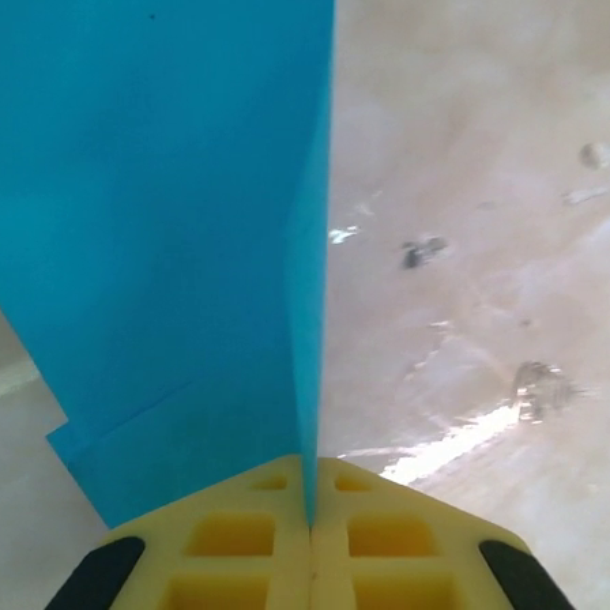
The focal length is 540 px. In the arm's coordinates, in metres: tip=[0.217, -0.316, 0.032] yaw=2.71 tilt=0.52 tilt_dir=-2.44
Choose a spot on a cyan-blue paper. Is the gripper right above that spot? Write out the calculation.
Cyan-blue paper: pixel (109, 120)
Spot straight below the gripper: (288, 448)
Gap right in the picture: about -0.038 m
Gap up in the picture: about 0.067 m
Picture right, in the arm's axes = (cos(yaw), sin(yaw)) = (cos(2.71), sin(2.71)) = (-0.908, 0.418)
Picture up, in the arm's axes = (-sin(yaw), cos(yaw)) = (-0.418, -0.908)
Move = gap right * picture right + gap up * picture up = -0.038 * (-0.908, 0.418) + 0.067 * (-0.418, -0.908) = (0.006, -0.077) m
New position = tip + move = (0.217, -0.316) + (0.006, -0.077) = (0.223, -0.393) m
Length of the move = sqrt(0.006^2 + (-0.077)^2) = 0.077 m
Lined up (within 0.02 m)? 0.077 >= 0.02, so no
